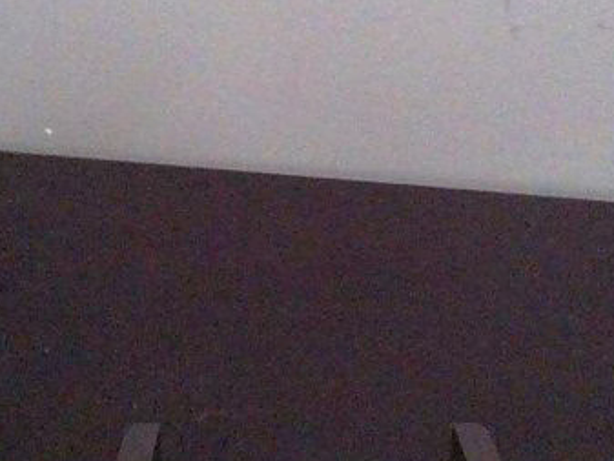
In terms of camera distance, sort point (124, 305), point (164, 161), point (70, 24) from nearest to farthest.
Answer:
point (124, 305) → point (70, 24) → point (164, 161)

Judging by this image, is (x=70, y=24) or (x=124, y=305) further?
(x=70, y=24)

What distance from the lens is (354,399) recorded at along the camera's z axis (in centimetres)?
29.6

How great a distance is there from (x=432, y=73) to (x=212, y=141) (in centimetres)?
13.1

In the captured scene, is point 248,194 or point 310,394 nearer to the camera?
point 310,394

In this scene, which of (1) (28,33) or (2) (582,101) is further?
(1) (28,33)

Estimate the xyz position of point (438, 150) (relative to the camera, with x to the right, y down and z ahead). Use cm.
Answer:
(7.0, -4.3, 38.8)

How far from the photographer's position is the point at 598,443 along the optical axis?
0.281m

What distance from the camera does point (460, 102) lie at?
1.198 ft

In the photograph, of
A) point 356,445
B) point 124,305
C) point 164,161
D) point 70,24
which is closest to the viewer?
point 356,445

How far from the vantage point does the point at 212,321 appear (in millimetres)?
328

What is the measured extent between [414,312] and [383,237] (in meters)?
0.051

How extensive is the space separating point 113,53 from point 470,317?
22.9cm

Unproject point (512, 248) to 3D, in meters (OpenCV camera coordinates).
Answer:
(0.100, 0.009, 0.356)

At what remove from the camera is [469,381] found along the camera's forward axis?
0.989 ft

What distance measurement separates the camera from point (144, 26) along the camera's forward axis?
365mm

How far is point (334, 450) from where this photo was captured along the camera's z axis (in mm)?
281

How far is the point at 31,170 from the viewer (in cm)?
41.6

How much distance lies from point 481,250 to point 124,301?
0.573 feet

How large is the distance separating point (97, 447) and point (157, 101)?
196mm

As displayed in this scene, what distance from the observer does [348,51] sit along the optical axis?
356 millimetres

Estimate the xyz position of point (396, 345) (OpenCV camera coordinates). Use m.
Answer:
(0.039, 0.050, 0.316)

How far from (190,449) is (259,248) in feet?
0.373
